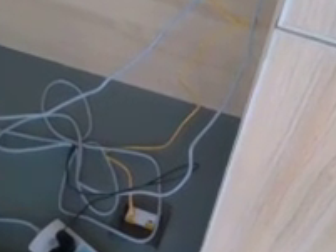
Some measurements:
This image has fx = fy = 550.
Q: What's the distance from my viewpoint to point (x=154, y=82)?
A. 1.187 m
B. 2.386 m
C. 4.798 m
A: A
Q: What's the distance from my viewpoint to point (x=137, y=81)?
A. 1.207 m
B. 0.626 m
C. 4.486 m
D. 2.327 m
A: A
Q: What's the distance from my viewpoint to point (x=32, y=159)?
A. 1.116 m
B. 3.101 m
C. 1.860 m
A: A
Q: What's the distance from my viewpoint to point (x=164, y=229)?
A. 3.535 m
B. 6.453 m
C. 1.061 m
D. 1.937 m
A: C
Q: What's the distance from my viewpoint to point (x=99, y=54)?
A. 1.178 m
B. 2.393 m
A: A
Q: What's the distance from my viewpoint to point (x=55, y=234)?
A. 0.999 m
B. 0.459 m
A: A
